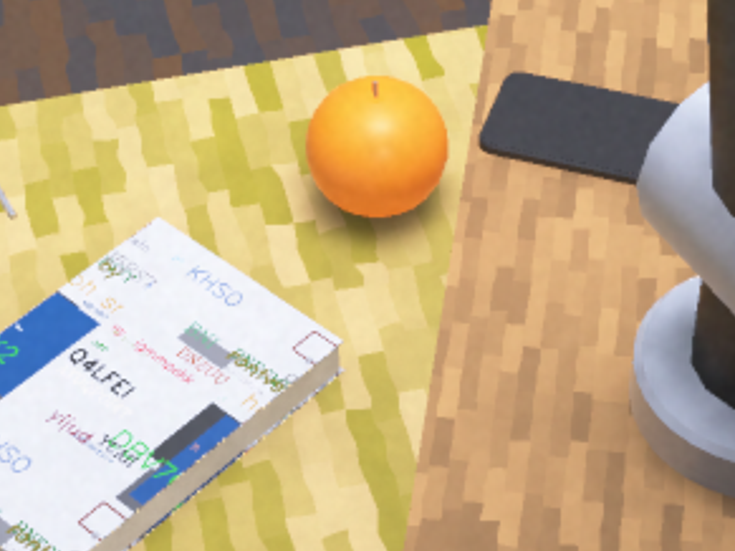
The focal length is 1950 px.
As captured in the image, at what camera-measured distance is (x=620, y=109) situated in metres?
1.164

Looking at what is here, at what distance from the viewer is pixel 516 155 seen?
1143 millimetres

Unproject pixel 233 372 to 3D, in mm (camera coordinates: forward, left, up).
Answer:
(1007, 69, -50)

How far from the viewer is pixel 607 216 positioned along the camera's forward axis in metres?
1.114

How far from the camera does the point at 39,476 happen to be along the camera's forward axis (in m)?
0.963

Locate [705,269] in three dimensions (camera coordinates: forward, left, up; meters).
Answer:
(0.910, -0.158, 0.003)

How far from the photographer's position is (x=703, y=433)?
37.68 inches

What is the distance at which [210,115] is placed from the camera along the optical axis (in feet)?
3.879

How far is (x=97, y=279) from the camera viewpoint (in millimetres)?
1056

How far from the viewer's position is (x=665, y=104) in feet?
3.824

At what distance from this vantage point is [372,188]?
1073mm

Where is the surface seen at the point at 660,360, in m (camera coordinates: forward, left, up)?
(0.991, -0.149, -0.043)
